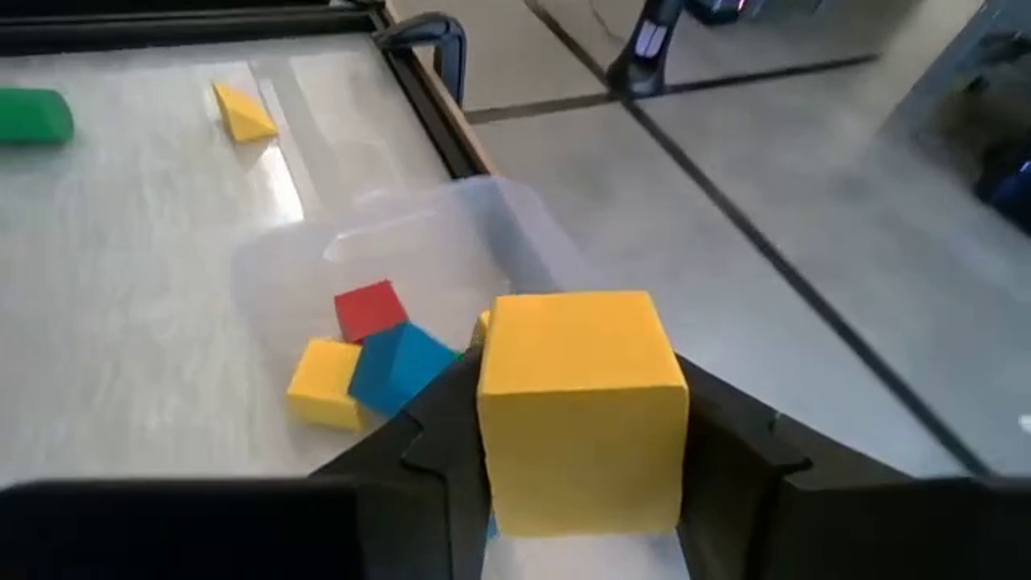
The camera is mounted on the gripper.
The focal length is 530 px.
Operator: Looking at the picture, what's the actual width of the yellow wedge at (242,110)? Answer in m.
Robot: 0.026 m.
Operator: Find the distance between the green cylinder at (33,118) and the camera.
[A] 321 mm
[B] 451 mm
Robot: [A]
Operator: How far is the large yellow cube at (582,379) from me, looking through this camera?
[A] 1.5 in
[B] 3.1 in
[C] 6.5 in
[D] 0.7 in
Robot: [B]
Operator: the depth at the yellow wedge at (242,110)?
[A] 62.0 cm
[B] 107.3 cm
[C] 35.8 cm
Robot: [C]
